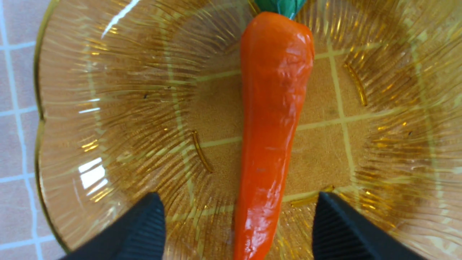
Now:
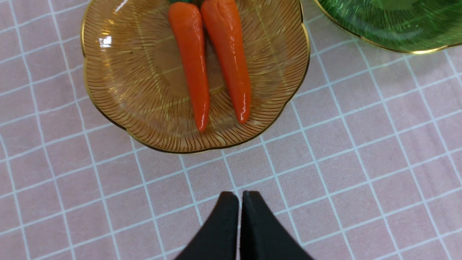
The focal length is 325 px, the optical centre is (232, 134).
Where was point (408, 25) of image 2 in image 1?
out of view
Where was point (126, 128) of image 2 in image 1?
out of view
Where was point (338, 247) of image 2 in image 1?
out of view
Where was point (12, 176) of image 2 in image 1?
out of view
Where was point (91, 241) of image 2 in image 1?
out of view
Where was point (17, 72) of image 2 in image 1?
out of view
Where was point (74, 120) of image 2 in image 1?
[20, 211]
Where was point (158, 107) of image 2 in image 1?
[185, 214]
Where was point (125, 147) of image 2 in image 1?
out of view
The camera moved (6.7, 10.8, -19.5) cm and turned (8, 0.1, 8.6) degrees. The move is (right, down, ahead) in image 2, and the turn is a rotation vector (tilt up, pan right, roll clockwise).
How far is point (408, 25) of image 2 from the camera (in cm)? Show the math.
Same point in image 1: out of view, so can't triangulate
Estimated depth ≈ 38.7 cm
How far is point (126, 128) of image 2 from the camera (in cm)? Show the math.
Same point in image 1: out of view, so can't triangulate
Estimated depth ≈ 34.3 cm
